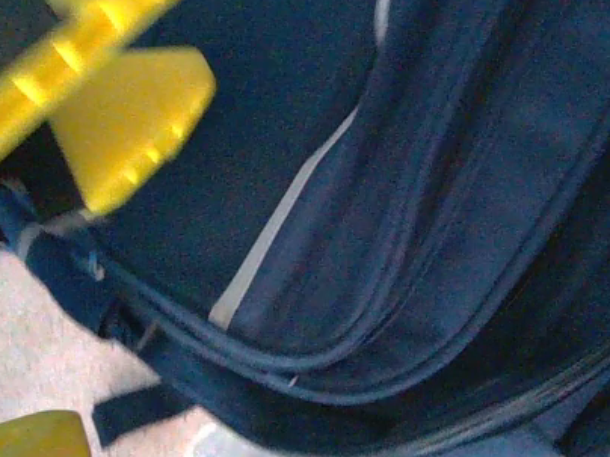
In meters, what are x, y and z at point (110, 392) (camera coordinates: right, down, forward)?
(-0.125, 0.106, 0.391)

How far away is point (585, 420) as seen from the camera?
0.18m

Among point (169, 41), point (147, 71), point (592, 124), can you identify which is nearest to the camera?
point (592, 124)

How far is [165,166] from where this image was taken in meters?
0.26

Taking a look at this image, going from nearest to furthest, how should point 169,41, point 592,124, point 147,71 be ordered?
point 592,124 < point 147,71 < point 169,41

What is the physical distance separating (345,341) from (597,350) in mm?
79

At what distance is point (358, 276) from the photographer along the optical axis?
0.20 meters

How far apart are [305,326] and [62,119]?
10.8 cm

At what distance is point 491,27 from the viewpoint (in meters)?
0.18

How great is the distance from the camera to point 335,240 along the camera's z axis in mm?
205

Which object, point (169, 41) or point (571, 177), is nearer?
point (571, 177)

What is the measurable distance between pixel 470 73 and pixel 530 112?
23 mm

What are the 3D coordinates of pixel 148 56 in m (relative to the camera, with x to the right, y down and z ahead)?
(-0.054, -0.059, 0.206)

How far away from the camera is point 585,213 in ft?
0.60

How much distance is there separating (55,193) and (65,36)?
0.10 metres

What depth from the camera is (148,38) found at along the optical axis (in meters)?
0.29

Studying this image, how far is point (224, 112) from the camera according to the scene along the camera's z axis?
24.5cm

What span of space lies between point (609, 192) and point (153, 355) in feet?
0.71

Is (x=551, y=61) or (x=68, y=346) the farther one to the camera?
(x=68, y=346)

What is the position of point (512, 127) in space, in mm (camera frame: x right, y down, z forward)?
(66, -32, 184)

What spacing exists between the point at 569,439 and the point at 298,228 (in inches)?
4.43

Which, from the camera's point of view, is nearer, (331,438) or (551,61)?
(551,61)

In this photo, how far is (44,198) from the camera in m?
0.20
